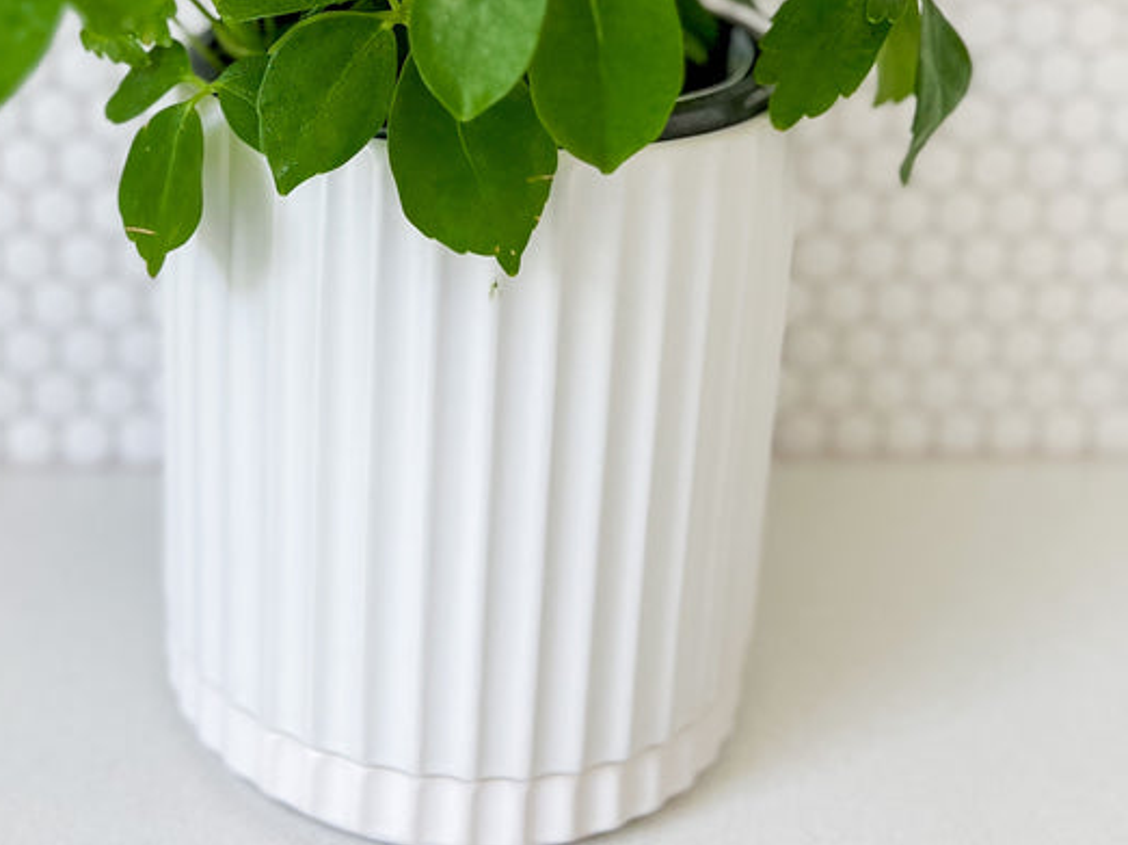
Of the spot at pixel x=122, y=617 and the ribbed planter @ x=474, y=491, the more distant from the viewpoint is the spot at pixel x=122, y=617.
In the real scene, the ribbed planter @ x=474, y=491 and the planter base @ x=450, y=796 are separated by 9 centimetres, point to point.
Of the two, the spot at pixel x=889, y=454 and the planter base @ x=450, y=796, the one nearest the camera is the planter base @ x=450, y=796.
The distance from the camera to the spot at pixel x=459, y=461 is 81 centimetres.
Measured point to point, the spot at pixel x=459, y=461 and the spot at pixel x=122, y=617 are 20 centimetres apart.
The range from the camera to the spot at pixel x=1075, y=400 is 108 centimetres.
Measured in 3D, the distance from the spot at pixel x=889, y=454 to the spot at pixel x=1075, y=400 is 7 centimetres.
